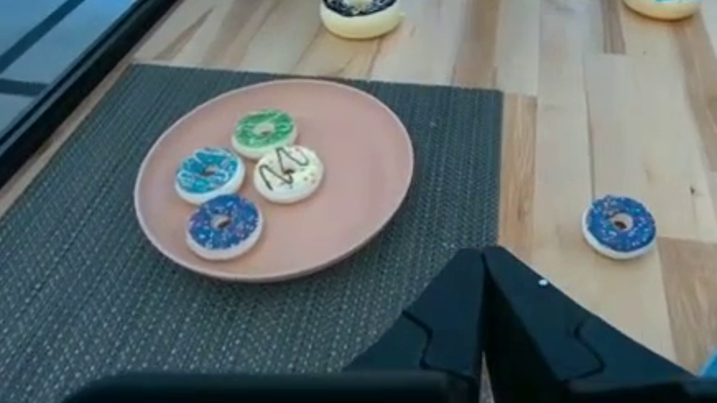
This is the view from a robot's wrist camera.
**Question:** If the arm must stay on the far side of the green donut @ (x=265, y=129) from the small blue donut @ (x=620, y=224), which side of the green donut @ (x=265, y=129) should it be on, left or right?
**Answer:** Left.

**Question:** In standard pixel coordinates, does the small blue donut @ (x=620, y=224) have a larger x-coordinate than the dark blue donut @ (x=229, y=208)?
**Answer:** Yes.

